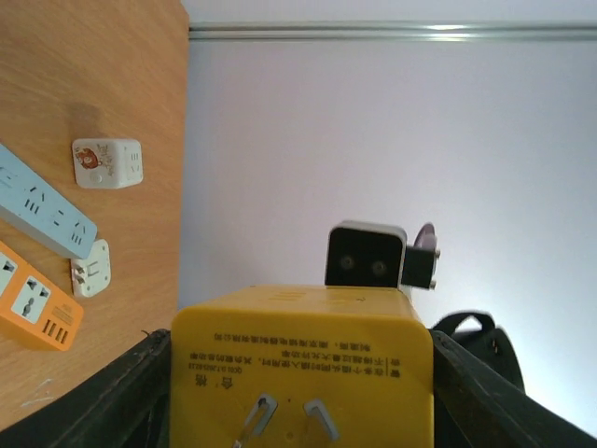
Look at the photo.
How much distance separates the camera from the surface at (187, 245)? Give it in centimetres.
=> 79.5
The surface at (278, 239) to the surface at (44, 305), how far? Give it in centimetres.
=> 49.3
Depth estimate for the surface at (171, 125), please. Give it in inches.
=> 27.2
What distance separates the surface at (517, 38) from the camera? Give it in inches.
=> 30.5
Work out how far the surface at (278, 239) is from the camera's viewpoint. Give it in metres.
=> 0.791
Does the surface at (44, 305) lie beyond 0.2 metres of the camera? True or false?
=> True
